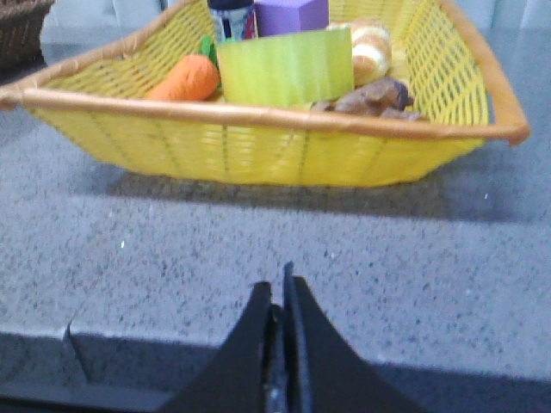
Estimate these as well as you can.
Depth to point column 31, row 33, please. No need to be exact.
Answer:
Somewhere near 55 cm.
Of point column 414, row 126 and point column 435, row 367, which is a longer way from the camera?
Answer:
Point column 414, row 126 is further away.
the depth at point column 167, row 54? No need to be exact.
Answer:
43 cm from the camera.
Find the distance between point column 226, row 89 and the camera. No need to be exact.
Answer:
Approximately 34 cm.
What depth does the camera see point column 31, row 232 at? No need to be exact.
Answer:
Looks like 25 cm.
How far is point column 118, row 265 away from point column 435, row 367? No need to be exact.
Answer:
Around 16 cm, point to point.
I'd like to know the distance between point column 226, row 89 and point column 31, row 33. No need to be exact.
Answer:
Around 36 cm.
